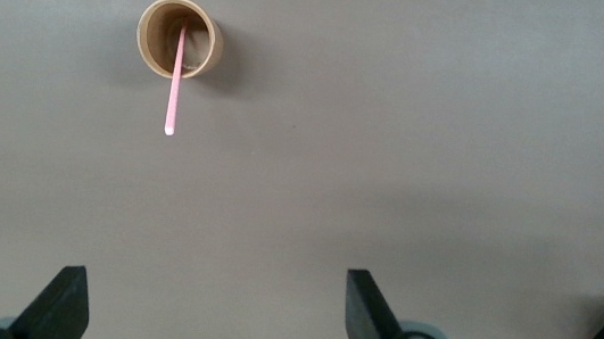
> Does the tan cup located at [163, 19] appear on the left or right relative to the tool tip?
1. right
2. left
2
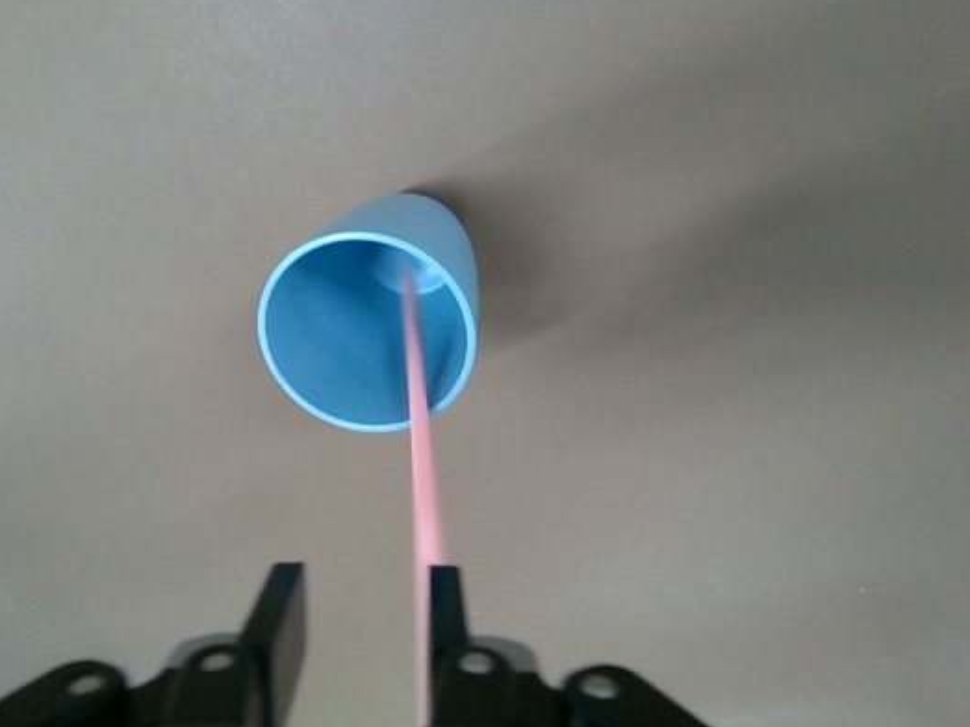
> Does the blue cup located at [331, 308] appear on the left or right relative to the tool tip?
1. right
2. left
2
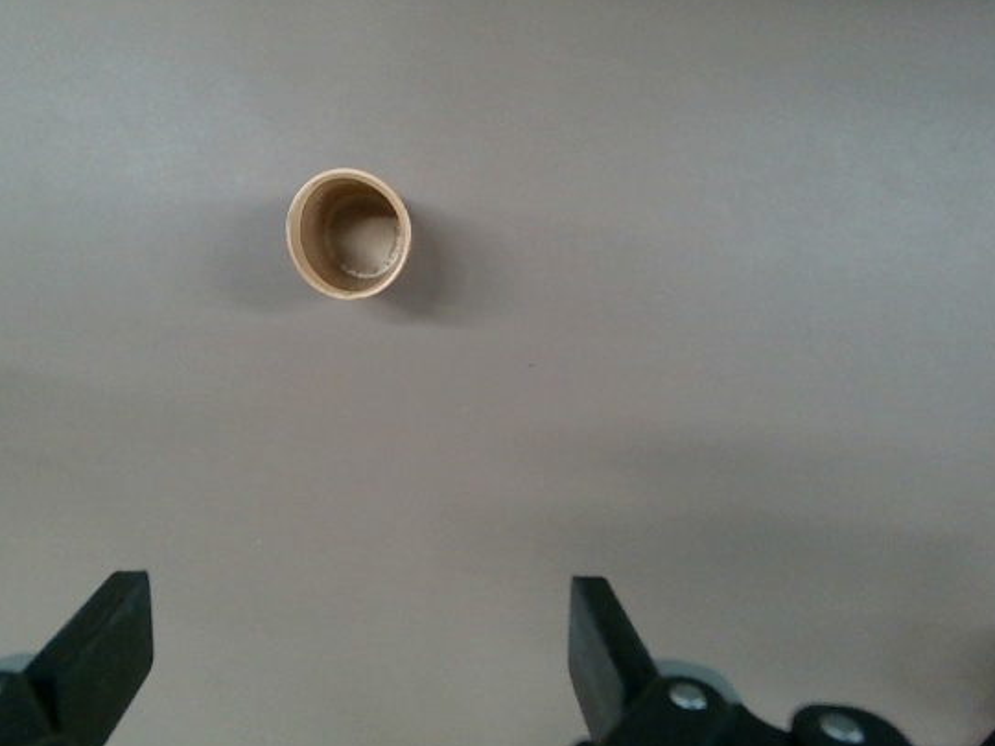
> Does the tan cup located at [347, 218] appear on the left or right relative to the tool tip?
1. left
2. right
1
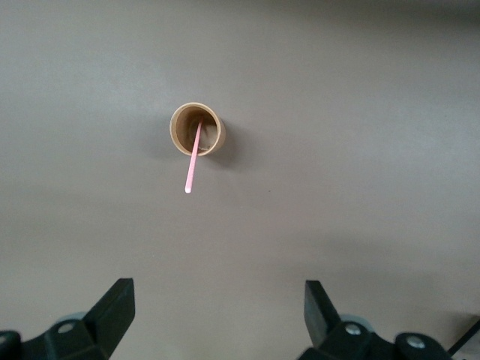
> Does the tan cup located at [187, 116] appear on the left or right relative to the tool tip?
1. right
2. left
2
